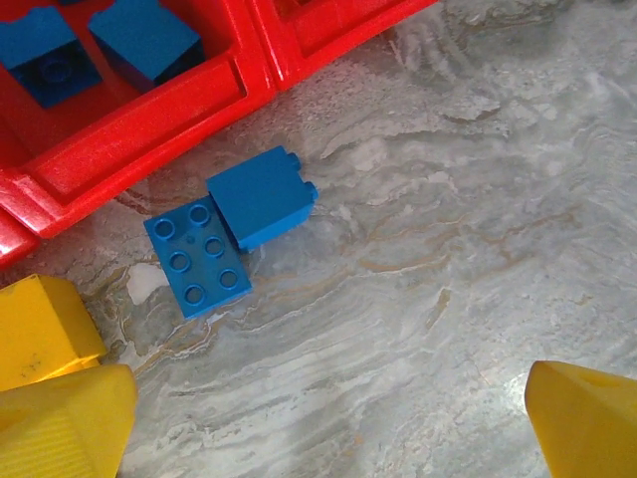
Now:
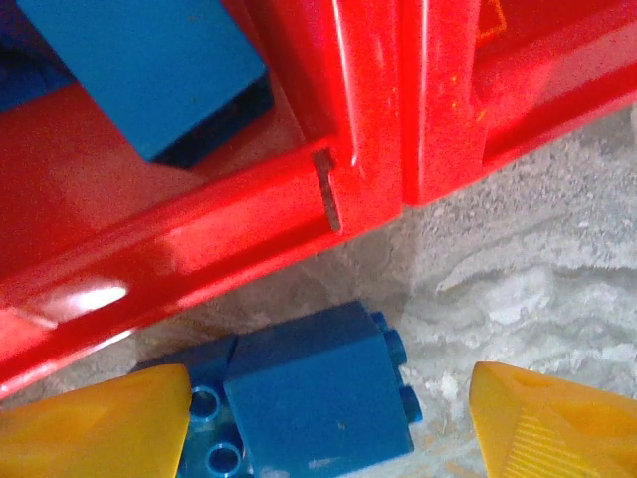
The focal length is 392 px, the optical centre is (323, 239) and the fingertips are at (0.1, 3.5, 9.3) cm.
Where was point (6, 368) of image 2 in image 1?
[96, 180]
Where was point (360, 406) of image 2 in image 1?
[282, 185]
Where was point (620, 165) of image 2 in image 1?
[400, 81]
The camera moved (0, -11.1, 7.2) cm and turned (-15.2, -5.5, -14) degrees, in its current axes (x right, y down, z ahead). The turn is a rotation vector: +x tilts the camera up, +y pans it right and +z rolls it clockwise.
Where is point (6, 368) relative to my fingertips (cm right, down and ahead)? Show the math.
Match in image 1: (96, 180)
Lens distortion: small
Without the rotation = (96, 180) rotated by (15.2, 5.5, 14) degrees = (159, 20)
Disparity in y = 20 − 368 = -348 px
Pixels from centre = 20 − 239 = -219 px
Depth = (focal length × move down − pixels from centre × move ahead) ÷ disparity = (392 × (-11.1) − (-219) × 7.2) ÷ (-348) = (-4351.2 − (-1576.8)) ÷ (-348) = -2774.4 ÷ (-348) = 8.0 cm
Right of the camera = (x − centre x) × depth ÷ focal length = (6 − 323) × 8.0 ÷ 392 = -6.5 cm
Down from the camera = (y − centre y) × depth ÷ focal length = (368 − 239) × 8.0 ÷ 392 = 2.6 cm
Offset = (right, down, depth) − fingertips = (-6.5, 2.6, 8.0) − (0.1, 3.5, 9.3) = (-6.6, -0.9, -1.3) cm
Between the fingers? no
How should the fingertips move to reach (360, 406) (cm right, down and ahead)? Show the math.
Match in image 1: (282, 185)
Lens distortion: small
Without the rotation = (282, 185) rotated by (15.2, 5.5, 14) degrees = (347, 69)
Disparity in y = 69 − 406 = -337 px
Pixels from centre = 69 − 239 = -170 px
Depth = (focal length × move down − pixels from centre × move ahead) ÷ disparity = (392 × (-11.1) − (-170) × 7.2) ÷ (-337) = (-4351.2 − (-1224)) ÷ (-337) = -3127.2 ÷ (-337) = 9.3 cm
Right of the camera = (x − centre x) × depth ÷ focal length = (360 − 323) × 9.3 ÷ 392 = 0.9 cm
Down from the camera = (y − centre y) × depth ÷ focal length = (406 − 239) × 9.3 ÷ 392 = 4.0 cm
Offset = (right, down, depth) − fingertips = (0.9, 4.0, 9.3) − (0.1, 3.5, 9.3) = (0.8, 0.5, 0.0) cm
Between the fingers? yes
